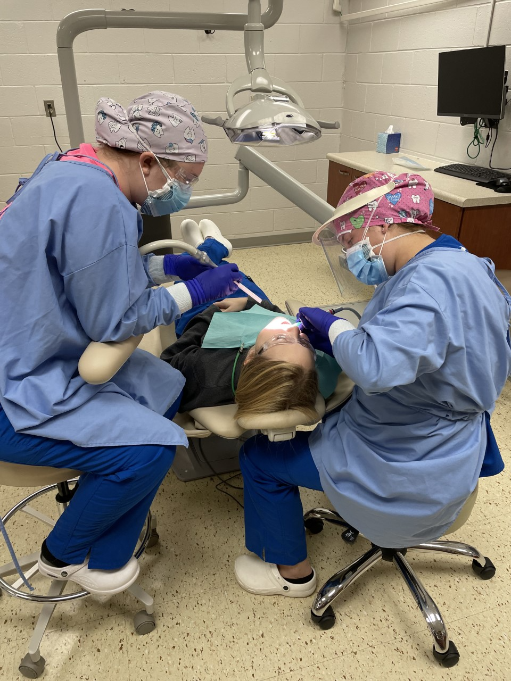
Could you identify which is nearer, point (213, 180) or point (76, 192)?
point (76, 192)

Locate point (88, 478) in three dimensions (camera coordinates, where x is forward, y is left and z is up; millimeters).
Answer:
(1265, 416, -342)

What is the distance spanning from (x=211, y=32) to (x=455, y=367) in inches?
148

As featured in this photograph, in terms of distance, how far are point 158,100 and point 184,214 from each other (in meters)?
3.17

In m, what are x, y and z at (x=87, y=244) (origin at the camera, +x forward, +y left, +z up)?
(1.08, 0.36, 0.20)

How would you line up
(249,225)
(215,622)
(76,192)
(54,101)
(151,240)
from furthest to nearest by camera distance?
1. (249,225)
2. (54,101)
3. (151,240)
4. (215,622)
5. (76,192)

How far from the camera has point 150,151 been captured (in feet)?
4.21

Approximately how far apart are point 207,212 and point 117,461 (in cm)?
345

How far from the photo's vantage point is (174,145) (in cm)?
129

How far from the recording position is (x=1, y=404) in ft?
3.81

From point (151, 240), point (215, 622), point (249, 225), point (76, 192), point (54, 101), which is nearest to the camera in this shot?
point (76, 192)

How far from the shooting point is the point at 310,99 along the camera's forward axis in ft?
14.4

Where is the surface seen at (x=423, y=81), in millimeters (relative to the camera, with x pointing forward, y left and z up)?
(3488, -1151, 1775)

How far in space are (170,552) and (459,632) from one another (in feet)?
3.08

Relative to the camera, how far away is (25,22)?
140 inches

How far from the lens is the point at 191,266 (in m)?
1.67

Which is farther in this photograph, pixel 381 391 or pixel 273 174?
pixel 273 174

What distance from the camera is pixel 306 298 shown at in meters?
3.65

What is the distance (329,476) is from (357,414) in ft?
0.60

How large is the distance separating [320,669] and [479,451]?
0.74 meters

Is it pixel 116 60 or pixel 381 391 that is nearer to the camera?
pixel 381 391

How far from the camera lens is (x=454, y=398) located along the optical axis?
117 cm

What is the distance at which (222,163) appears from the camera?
170 inches
